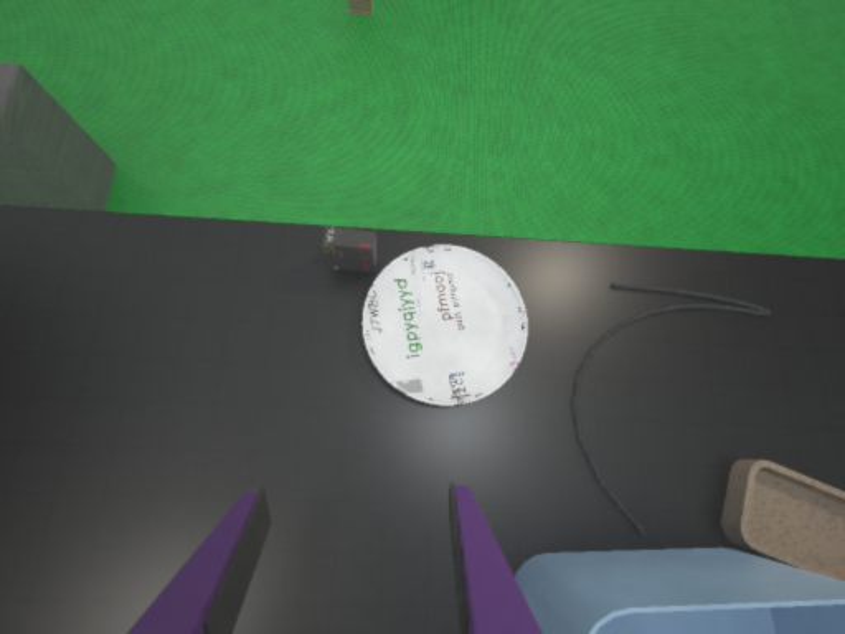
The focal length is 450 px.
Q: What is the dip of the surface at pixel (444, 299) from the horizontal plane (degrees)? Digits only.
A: 0
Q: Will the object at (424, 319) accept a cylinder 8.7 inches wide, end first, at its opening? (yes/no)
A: no
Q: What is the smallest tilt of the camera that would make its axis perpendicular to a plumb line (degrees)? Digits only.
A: 73
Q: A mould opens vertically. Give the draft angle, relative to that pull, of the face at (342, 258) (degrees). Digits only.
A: 0
